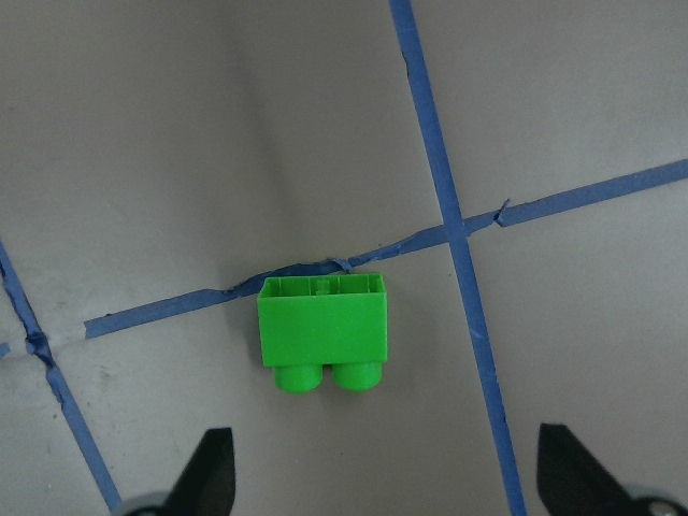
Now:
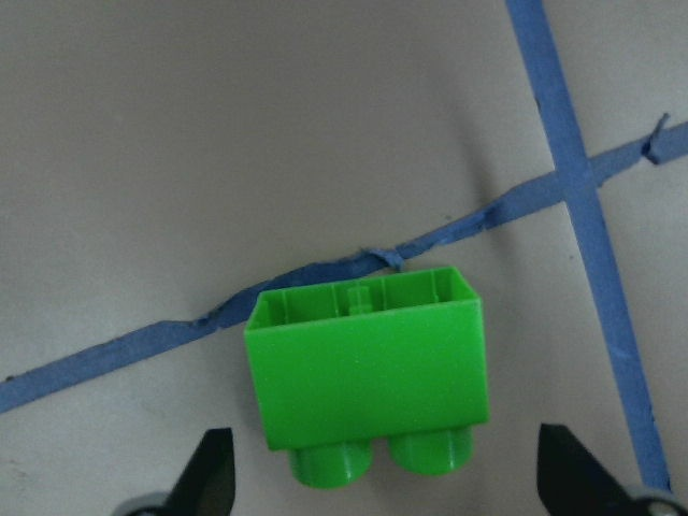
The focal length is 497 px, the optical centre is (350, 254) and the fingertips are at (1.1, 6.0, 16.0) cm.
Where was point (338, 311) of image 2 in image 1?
[310, 292]
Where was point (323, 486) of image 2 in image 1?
[291, 390]
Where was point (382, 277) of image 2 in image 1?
[338, 276]
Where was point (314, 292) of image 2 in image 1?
[297, 280]
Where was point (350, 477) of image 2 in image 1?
[307, 386]
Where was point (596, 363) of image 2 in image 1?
[461, 339]
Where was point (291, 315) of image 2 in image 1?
[283, 292]
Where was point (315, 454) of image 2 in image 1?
[288, 370]
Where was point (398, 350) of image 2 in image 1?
[340, 316]
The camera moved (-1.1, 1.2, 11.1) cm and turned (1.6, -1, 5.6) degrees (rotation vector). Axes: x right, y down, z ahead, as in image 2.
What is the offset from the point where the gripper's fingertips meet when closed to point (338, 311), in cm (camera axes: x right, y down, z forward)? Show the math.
In image 1: (310, 292)
Lens distortion: small, but there's too little parallax to triangulate reliably
Estimated depth ≈ 14.9 cm
Right of the camera = (x - centre x) · depth / focal length = (338 - 350) · 14.9 / 497 = -0.4 cm
Down from the camera = (y - centre y) · depth / focal length = (311 - 254) · 14.9 / 497 = 1.7 cm
Offset = (right, down, depth) - fingertips = (-0.4, 1.7, 14.9) - (1.1, 6.0, 16.0) = (-1.5, -4.3, -1.1) cm
Would the fingertips close on that exact spot? no
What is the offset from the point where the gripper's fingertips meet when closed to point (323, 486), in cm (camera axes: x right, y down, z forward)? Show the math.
In image 1: (291, 390)
Lens distortion: small
With the camera's turn undone = (291, 390) rotated by (-1.6, 1, -5.6) degrees = (314, 410)
Shift in y = 410 - 486 = -76 px
Pixels from centre = 410 - 254 = 156 px
Depth = (focal length · move down - pixels from centre · move ahead) / shift = (497 · 1.2 - 156 · 11.1) / (-76) = (596.4 - 1731.6) / (-76) = -1135.2 / (-76) = 14.9 cm
Right of the camera = (x - centre x) · depth / focal length = (323 - 350) · 14.9 / 497 = -0.8 cm
Down from the camera = (y - centre y) · depth / focal length = (486 - 254) · 14.9 / 497 = 7.0 cm
Offset = (right, down, depth) - fingertips = (-0.8, 7.0, 14.9) - (1.1, 6.0, 16.0) = (-1.9, 1.0, -1.1) cm
Would the fingertips close on that exact spot? yes
